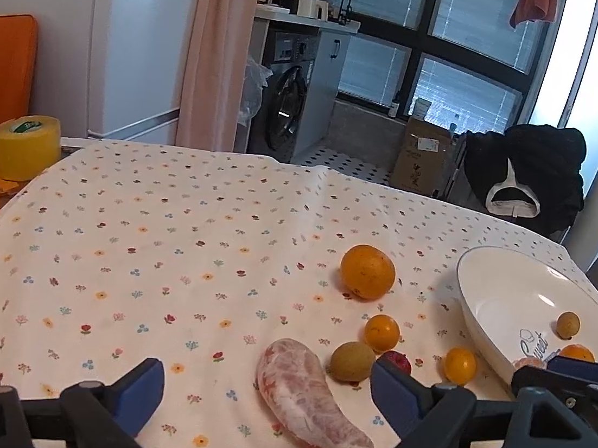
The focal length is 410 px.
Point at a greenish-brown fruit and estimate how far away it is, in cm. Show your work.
Position in the image: (349, 361)
Edges: (340, 382), (364, 343)
Apparent size = √((364 − 340)² + (382 − 343)²) = 46 px
Physical size ≈ 2.9 cm
Distance from the camera = focal length × physical size / apparent size = 410 × 2.9 / 46 = 25.8 cm
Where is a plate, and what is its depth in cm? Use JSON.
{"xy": [506, 280], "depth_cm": 35.0}
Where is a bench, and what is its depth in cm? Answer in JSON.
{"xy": [143, 254], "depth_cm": 30.9}
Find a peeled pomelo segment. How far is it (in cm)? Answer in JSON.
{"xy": [311, 403], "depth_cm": 20.7}
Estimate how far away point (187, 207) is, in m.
0.378
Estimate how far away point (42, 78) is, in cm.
82.3
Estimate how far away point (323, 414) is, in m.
0.205
